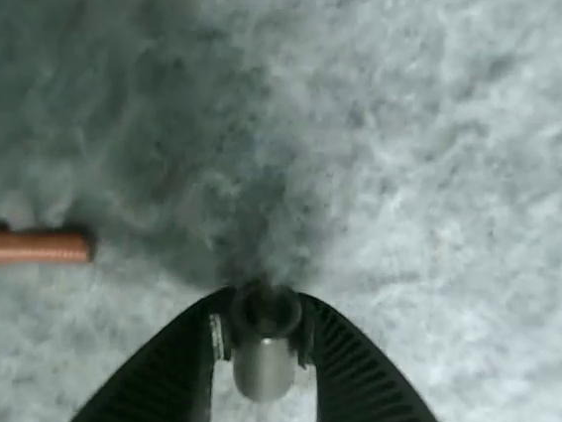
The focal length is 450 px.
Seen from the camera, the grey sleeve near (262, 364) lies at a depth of 4.4 in.
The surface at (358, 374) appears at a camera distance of 3.7 in.
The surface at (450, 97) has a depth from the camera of 4.3 in.
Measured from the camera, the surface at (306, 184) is 4.5 in away.
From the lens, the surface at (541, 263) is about 4.7 in away.
